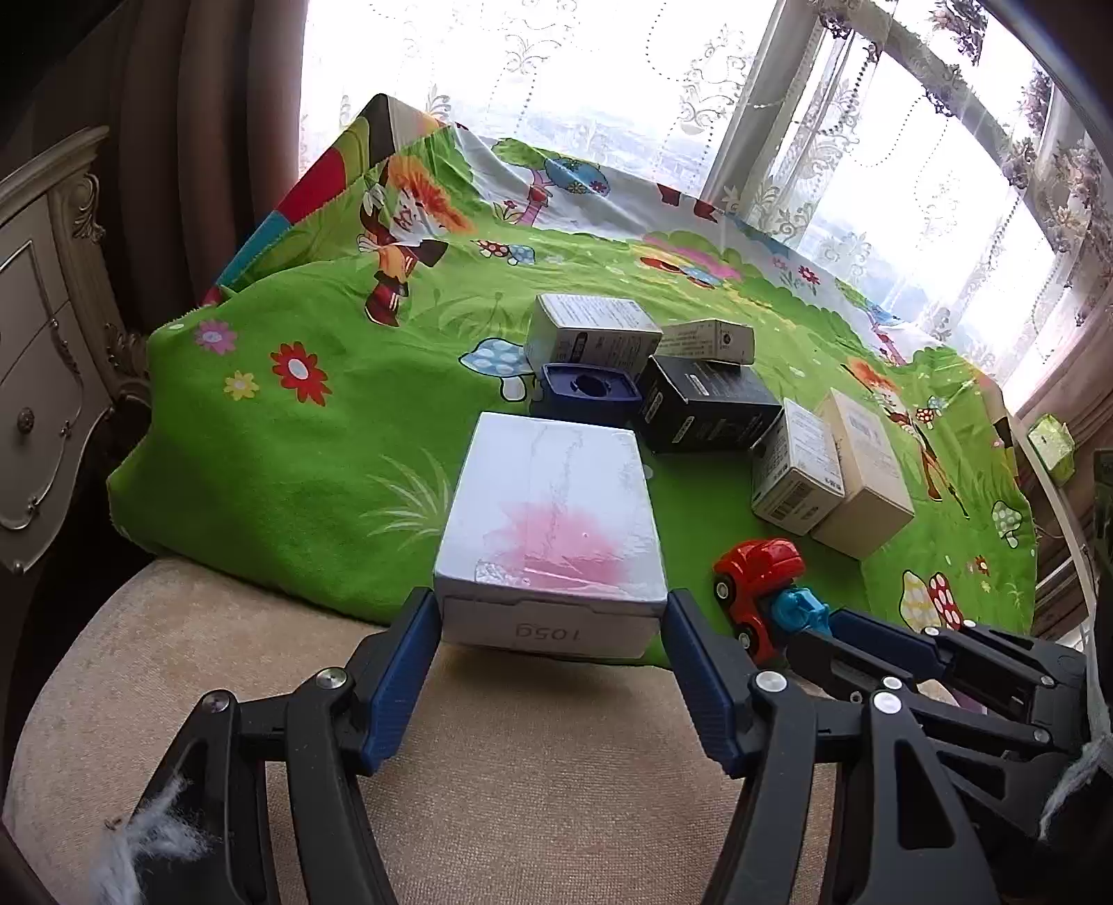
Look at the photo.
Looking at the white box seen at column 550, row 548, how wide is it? 64 millimeters.
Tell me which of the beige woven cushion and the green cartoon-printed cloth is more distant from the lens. The green cartoon-printed cloth.
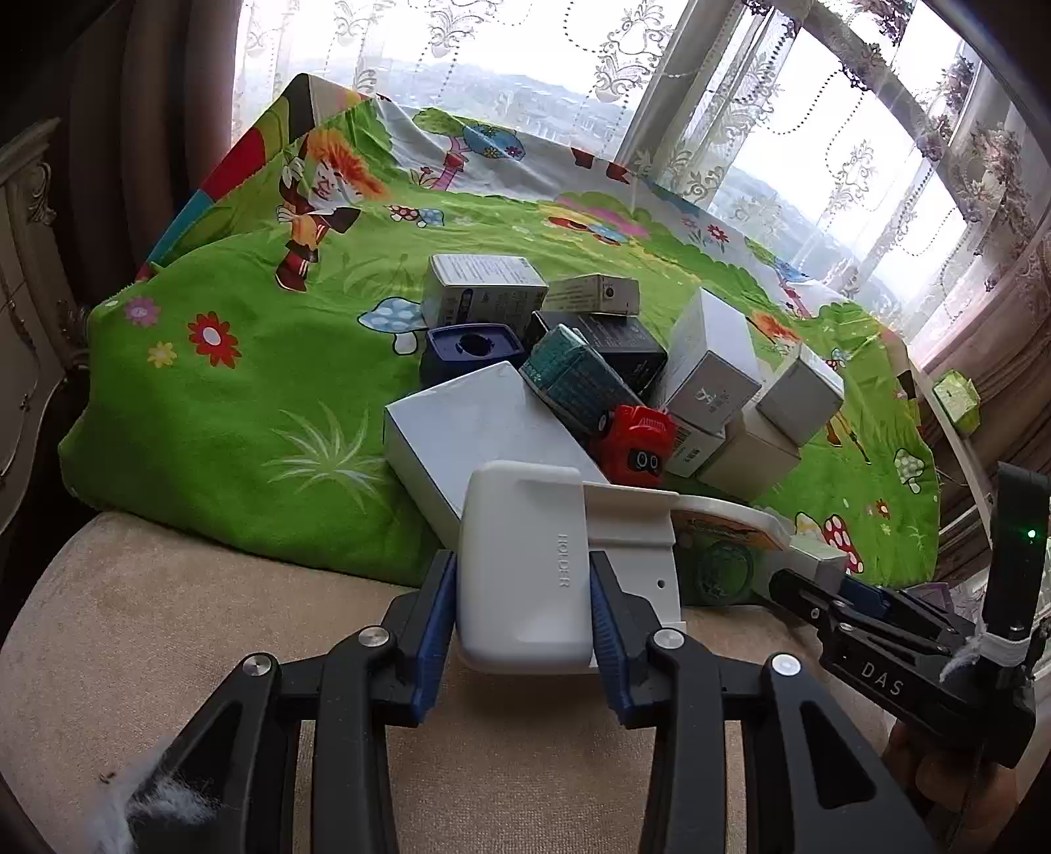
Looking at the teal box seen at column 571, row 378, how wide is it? 32 millimeters.
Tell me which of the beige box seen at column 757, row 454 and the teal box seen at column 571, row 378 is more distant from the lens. The beige box.
